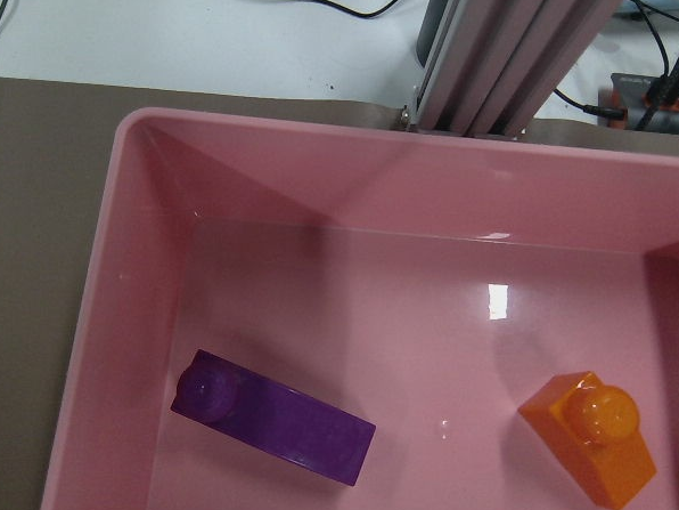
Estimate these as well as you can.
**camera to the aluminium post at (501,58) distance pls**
251 mm

